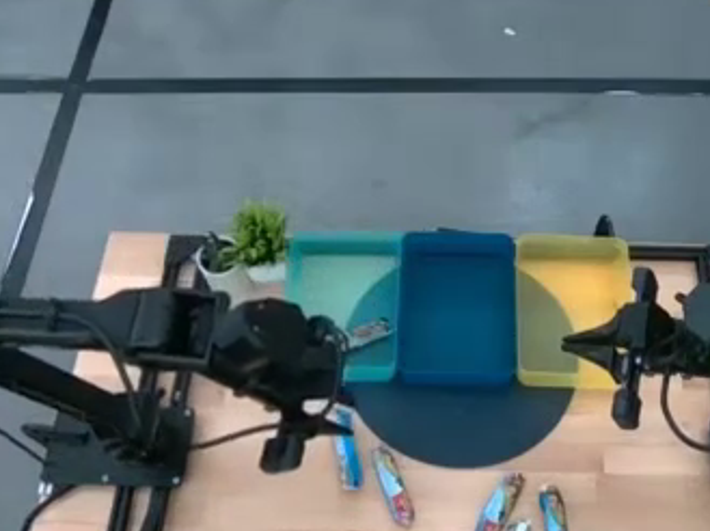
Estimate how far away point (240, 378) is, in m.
0.696
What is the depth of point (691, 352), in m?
0.725
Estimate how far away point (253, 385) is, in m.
0.705
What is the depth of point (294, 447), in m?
0.708
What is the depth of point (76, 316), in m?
0.648
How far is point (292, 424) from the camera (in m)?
0.743
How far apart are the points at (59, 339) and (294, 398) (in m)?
0.227
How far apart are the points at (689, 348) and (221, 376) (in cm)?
48.5
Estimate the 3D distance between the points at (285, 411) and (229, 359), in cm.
11.0
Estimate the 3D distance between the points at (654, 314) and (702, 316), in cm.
6.5
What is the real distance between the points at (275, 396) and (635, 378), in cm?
39.2
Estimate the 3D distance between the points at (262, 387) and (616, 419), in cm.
37.5
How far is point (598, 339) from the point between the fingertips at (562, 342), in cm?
4.3
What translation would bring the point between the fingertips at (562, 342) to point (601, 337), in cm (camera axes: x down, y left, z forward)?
-0.4, -4.2, -2.1
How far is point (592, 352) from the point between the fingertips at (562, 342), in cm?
4.7
